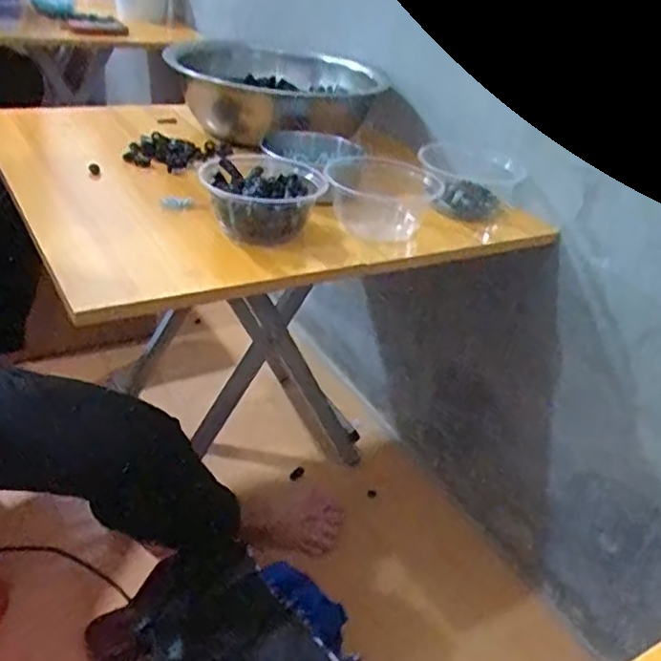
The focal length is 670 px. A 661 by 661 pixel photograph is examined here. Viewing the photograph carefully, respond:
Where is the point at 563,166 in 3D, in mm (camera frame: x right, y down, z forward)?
(304, -214, 879)

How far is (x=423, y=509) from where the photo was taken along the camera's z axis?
1.152 metres

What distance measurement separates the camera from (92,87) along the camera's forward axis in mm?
2236

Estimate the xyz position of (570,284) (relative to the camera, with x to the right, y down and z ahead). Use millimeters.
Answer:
(317, -61, 890)

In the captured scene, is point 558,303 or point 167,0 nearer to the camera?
point 558,303

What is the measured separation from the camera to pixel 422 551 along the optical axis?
1.062m

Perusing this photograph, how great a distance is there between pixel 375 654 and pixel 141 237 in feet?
1.940

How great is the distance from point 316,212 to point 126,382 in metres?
0.719

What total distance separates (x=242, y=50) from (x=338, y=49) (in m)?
0.272

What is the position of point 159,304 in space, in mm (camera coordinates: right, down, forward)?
(-153, -24, 605)

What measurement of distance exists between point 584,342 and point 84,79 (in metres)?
1.868

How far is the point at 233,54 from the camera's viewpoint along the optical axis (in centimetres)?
116.5

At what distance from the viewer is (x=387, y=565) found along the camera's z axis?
100.6 cm

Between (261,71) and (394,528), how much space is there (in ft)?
2.703

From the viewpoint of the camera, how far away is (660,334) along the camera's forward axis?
79.1 centimetres

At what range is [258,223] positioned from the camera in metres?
0.741

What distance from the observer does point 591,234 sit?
2.804 feet

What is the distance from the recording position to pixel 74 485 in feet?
2.592

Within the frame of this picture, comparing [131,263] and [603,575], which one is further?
[603,575]

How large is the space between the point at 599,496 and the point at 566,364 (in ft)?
0.601

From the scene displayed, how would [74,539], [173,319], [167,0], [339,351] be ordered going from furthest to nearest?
[167,0] > [339,351] > [173,319] > [74,539]

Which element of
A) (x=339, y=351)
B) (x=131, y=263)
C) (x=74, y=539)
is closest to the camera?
(x=131, y=263)

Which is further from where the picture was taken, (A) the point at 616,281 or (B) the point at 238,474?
(B) the point at 238,474
